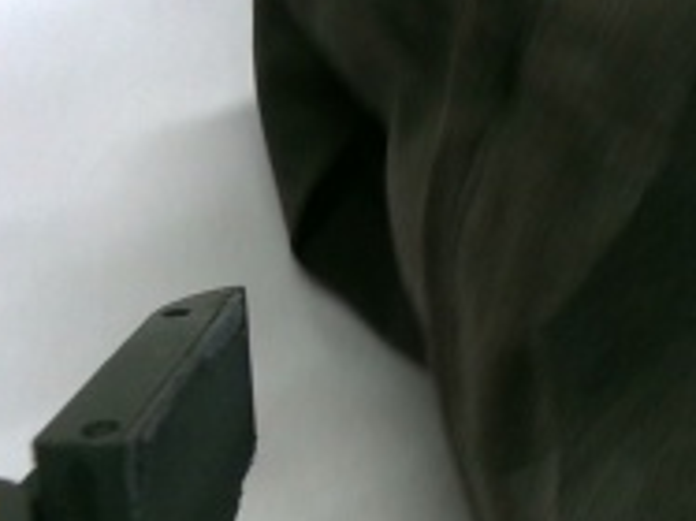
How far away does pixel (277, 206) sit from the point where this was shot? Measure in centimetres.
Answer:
approx. 24.0 centimeters
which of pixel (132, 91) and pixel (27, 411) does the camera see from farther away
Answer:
pixel (132, 91)
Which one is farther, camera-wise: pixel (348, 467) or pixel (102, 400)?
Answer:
pixel (348, 467)
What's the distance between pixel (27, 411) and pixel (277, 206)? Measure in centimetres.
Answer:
approx. 8.6 centimeters
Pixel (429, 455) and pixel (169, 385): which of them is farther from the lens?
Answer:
pixel (429, 455)
